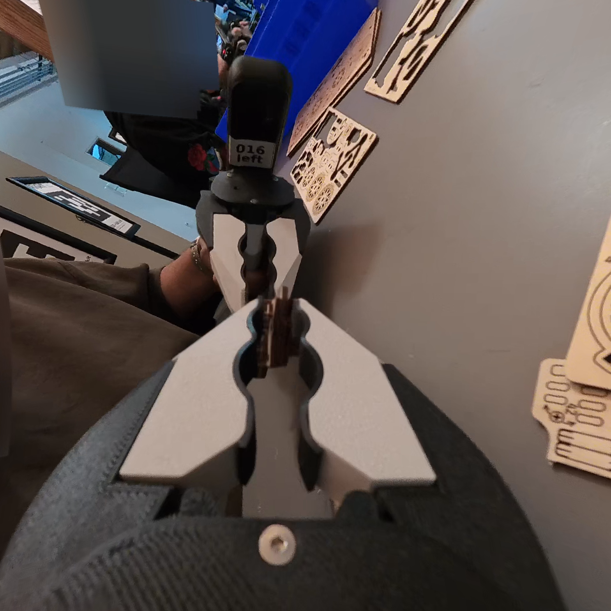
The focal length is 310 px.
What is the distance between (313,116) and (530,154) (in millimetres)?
358

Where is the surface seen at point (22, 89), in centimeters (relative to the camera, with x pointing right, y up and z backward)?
(-366.2, 274.8, -396.3)

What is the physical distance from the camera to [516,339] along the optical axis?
0.435 feet

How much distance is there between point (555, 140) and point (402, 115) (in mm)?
146

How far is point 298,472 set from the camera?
20.3cm

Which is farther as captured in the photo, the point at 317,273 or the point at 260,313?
the point at 317,273

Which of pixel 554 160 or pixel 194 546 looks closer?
pixel 194 546

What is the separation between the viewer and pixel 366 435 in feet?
0.235

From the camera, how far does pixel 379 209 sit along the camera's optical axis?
247 mm

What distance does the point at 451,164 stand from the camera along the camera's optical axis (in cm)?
20.4

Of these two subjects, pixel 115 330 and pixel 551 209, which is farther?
pixel 115 330

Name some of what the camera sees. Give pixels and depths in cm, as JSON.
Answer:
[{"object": "blue bin", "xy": [311, 15], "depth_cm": 40.9}]

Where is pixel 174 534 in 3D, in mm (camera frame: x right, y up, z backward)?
(-21, -37, -46)

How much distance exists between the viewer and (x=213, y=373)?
86 mm

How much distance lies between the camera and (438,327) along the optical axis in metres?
0.163

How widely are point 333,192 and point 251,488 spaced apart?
0.906 ft

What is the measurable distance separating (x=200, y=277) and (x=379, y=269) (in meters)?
0.283

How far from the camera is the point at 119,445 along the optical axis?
0.064 metres
